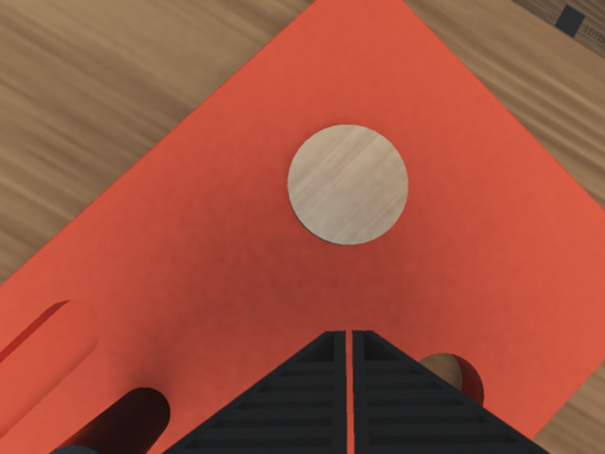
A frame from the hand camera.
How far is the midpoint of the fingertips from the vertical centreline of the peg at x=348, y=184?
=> Roughly 4.1 centimeters
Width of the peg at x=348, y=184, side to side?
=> Roughly 3.7 centimeters
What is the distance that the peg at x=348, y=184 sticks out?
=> Roughly 0.9 centimeters
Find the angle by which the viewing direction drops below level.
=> Roughly 86 degrees
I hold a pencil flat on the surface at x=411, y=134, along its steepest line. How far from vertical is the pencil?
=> Roughly 90 degrees
